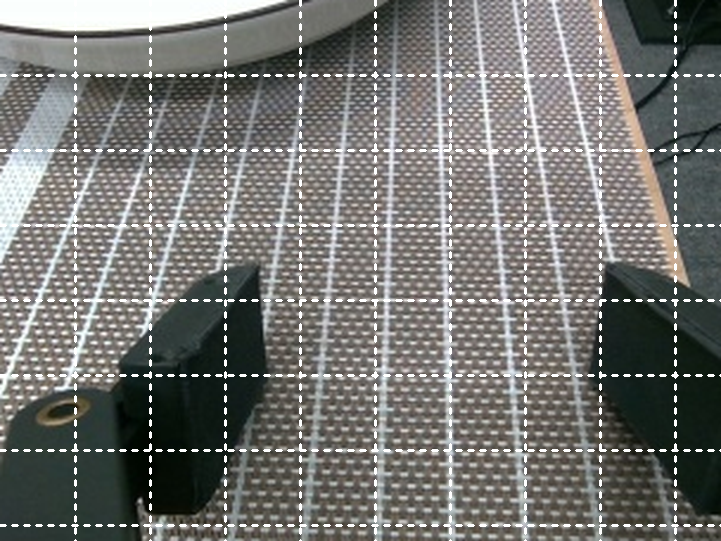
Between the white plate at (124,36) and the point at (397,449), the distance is 4.0 inches.
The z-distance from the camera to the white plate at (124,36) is 4.4 inches.
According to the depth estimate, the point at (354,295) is 4.5 inches from the camera.
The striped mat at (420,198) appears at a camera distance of 5.0 inches.
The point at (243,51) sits 4.9 inches from the camera.
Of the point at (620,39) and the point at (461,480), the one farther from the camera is the point at (620,39).
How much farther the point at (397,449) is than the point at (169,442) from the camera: 1.2 inches.
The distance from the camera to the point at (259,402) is 4.1 inches.
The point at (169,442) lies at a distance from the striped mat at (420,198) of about 3.2 inches.
